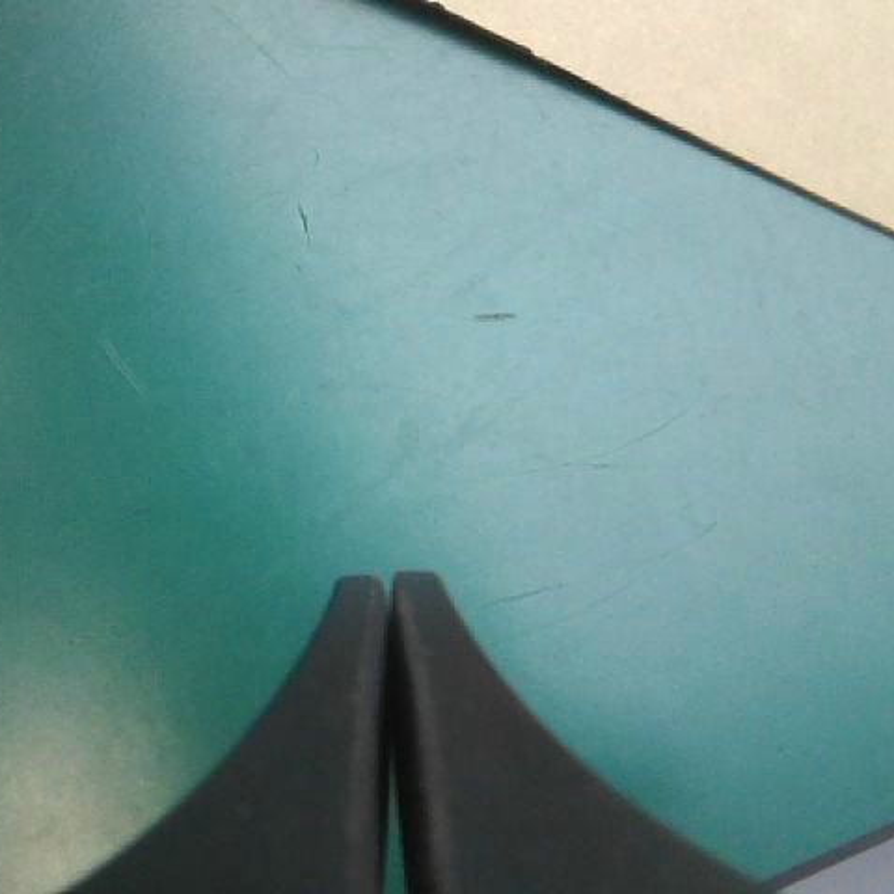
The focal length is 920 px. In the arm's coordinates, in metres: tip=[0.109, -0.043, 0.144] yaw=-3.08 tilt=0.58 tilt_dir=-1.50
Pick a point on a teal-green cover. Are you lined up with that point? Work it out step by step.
Teal-green cover: pixel (168, 373)
Where the gripper would land: (394, 628)
Gap right in the picture ≈ -0.051 m
Gap up in the picture ≈ 0.060 m
Picture right, in the arm's axes = (cos(yaw), sin(yaw)) = (cos(-3.08), sin(-3.08)) = (-0.998, -0.062)
Picture up, in the arm's axes = (-sin(yaw), cos(yaw)) = (0.062, -0.998)
Move = gap right × picture right + gap up × picture up = -0.051 × (-0.998, -0.062) + 0.060 × (0.062, -0.998) = (0.055, -0.057) m
New position = tip + move = (0.109, -0.043) + (0.055, -0.057) = (0.164, -0.100) m
Distance to move = √(0.055² + (-0.057)²) = 0.079 m
Lined up (within 0.02 m)? 0.079 ≥ 0.02, so no
